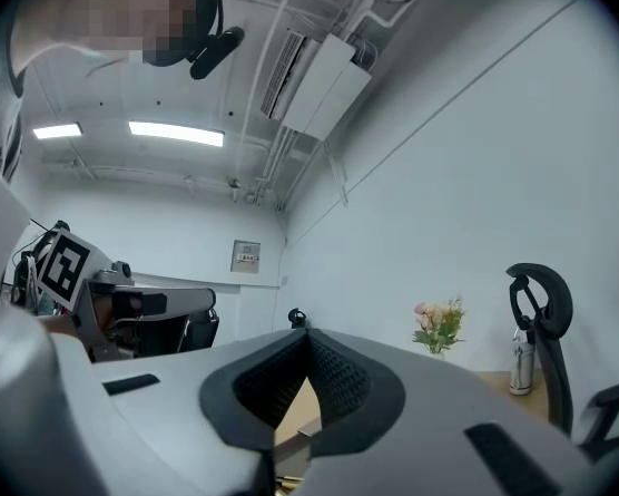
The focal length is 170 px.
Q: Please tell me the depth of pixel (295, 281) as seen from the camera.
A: Approximately 238.7 centimeters
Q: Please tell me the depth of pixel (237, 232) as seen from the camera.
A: Approximately 277.6 centimeters
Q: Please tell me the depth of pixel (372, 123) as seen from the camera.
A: Approximately 127.6 centimeters
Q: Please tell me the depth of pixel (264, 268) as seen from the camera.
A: Approximately 280.4 centimeters
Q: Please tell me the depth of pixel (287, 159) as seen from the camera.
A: Approximately 238.6 centimeters
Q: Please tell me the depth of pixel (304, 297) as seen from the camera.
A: Approximately 205.9 centimeters
